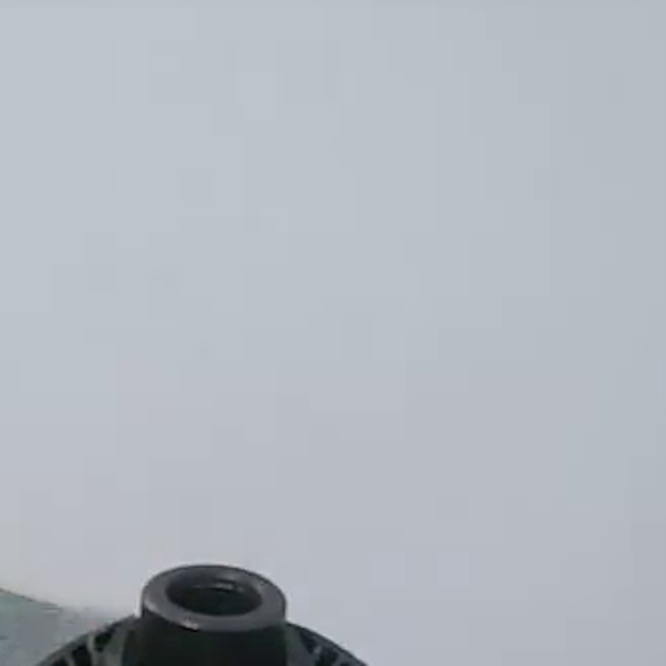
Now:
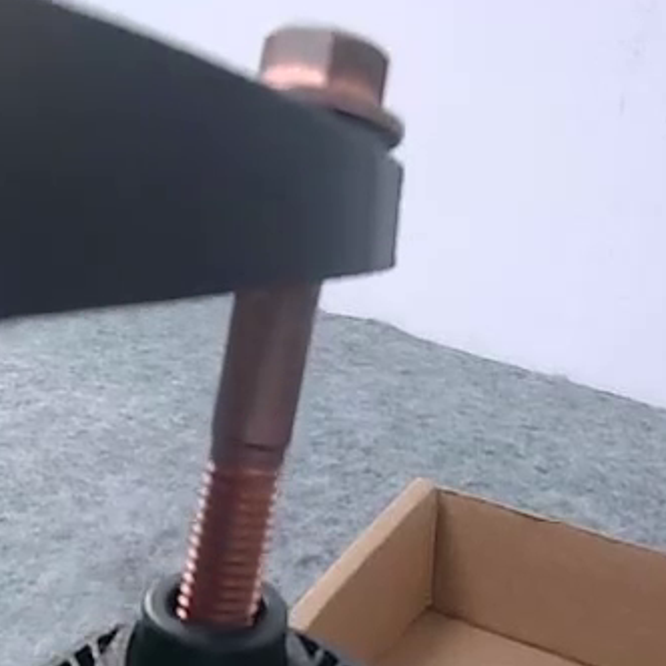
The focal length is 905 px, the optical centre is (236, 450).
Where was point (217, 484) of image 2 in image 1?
moved
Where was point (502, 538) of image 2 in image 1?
out of view
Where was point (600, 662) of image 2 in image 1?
out of view
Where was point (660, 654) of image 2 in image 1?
out of view
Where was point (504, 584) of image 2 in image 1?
out of view
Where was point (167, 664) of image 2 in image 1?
on the gripper
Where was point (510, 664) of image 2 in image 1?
out of view
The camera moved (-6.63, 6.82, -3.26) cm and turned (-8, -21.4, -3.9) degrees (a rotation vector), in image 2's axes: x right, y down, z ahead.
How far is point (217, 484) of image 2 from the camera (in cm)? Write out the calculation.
In image 1: it moved, so can't triangulate
Estimated depth ≈ 10.6 cm
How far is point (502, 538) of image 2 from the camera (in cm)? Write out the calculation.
In image 1: out of view, so can't triangulate
Estimated depth ≈ 23.7 cm
